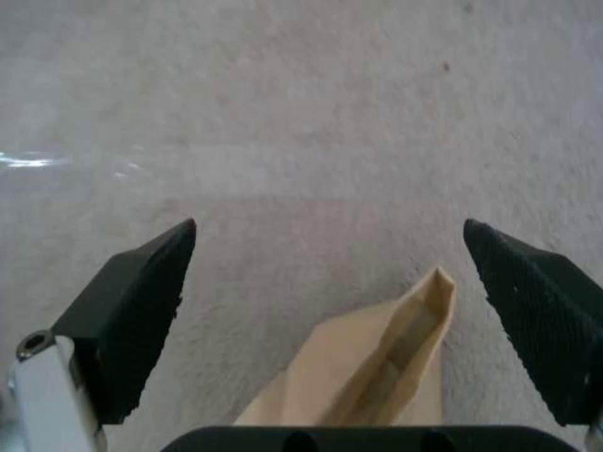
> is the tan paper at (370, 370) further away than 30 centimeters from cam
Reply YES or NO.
NO
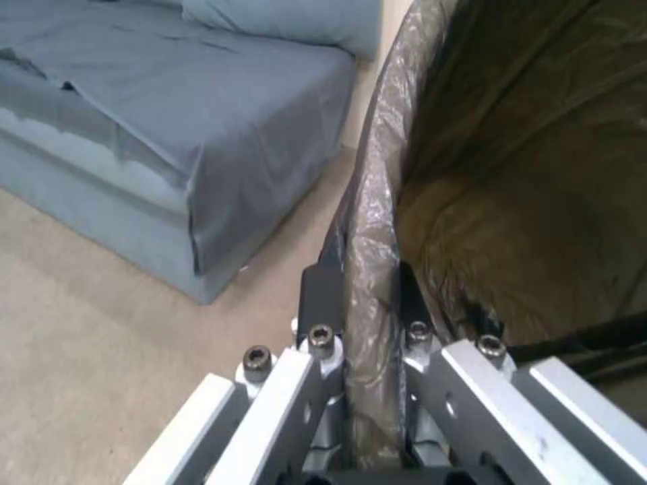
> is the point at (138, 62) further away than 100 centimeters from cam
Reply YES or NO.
NO
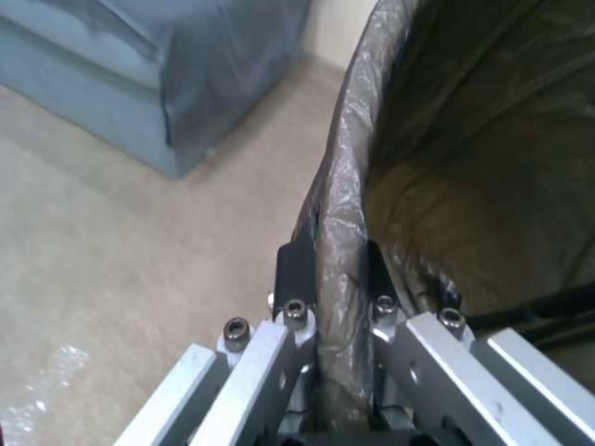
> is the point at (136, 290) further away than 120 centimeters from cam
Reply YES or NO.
NO
